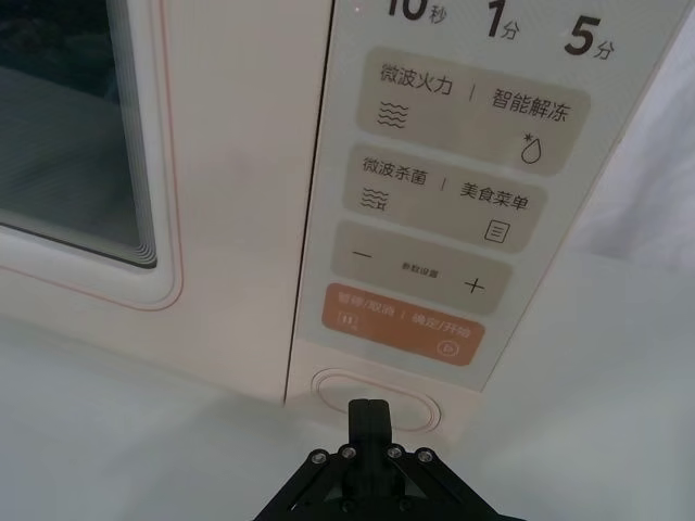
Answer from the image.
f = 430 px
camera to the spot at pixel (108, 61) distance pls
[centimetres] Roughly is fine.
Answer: Around 14 centimetres
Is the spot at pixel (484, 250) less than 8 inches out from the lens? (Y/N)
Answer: Y
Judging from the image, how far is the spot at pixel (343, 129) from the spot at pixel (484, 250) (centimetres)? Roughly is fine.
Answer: Around 6 centimetres
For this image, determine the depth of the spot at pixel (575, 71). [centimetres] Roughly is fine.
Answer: Around 10 centimetres
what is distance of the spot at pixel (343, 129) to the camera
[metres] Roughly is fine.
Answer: Around 0.12 metres
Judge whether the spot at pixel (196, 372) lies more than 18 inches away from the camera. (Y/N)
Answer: N
